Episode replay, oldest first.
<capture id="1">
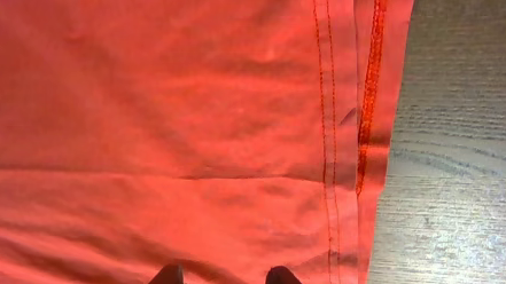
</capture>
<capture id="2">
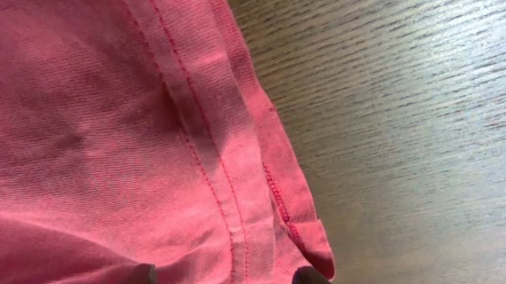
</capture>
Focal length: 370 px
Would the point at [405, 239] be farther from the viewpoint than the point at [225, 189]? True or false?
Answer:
true
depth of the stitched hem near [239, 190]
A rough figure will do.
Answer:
about 12 cm
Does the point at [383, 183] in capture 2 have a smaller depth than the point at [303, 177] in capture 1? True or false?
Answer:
true
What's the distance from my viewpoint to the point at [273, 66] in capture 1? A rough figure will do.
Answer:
about 22 cm
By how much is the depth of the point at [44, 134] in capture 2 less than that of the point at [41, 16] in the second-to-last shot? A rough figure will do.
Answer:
12 cm
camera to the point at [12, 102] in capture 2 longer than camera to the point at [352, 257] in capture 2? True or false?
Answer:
false
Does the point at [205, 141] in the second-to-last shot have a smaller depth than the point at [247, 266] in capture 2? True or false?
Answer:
false
